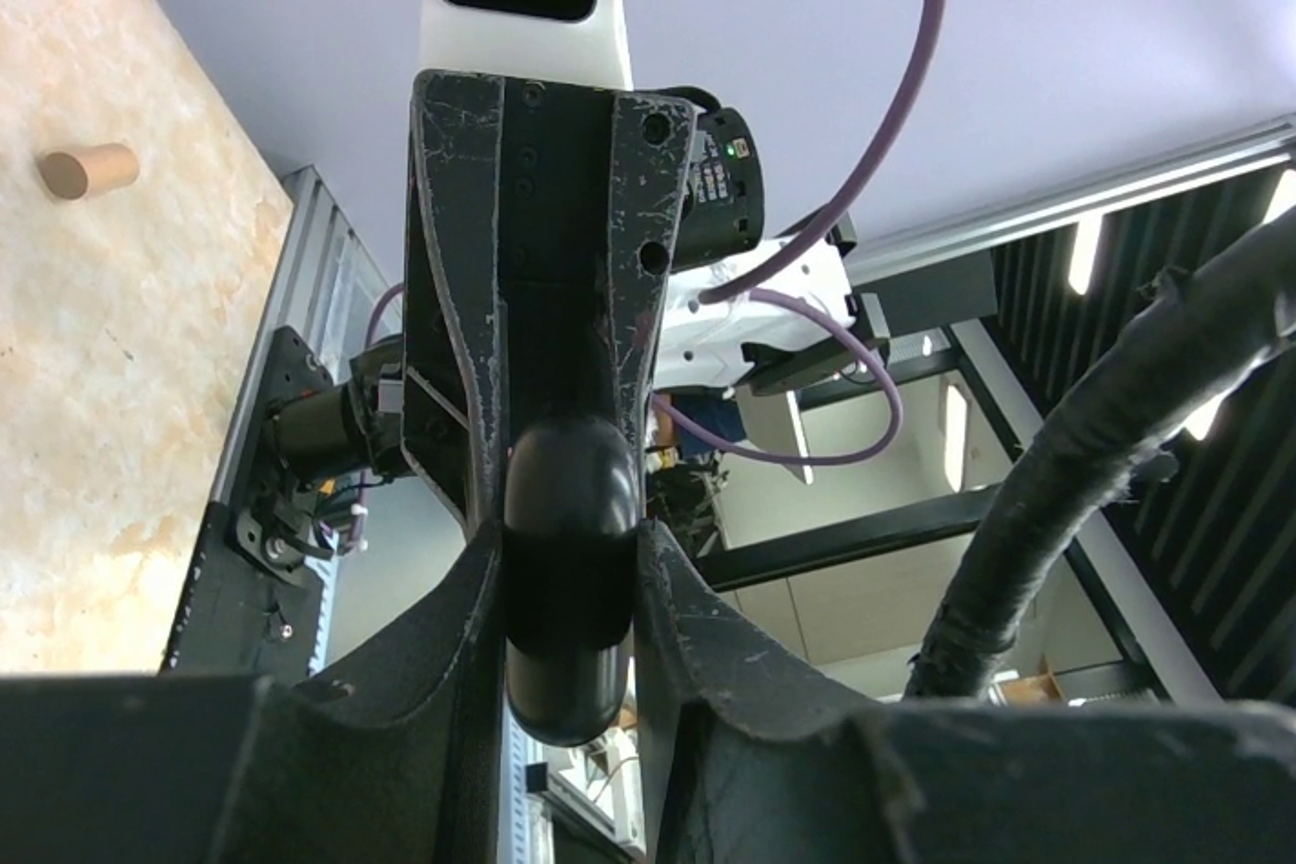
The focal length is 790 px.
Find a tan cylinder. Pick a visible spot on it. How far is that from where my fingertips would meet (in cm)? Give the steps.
Where the fingertips would meet: at (575, 539), depth ≈ 14.9 cm
Tan cylinder: at (82, 171), depth ≈ 40.7 cm
Ahead = object depth − fingertip depth = 40.7 − 14.9 = 25.8 cm
Right of the fingertips ≈ -25.7 cm
Down from the fingertips ≈ -15.8 cm
Distance = √(ahead² + right² + down²) = √(25.8² + (-25.7)² + (-15.8)²) = 39.7 cm
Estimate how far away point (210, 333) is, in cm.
51.6
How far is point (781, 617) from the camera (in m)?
4.401
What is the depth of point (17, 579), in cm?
33.3
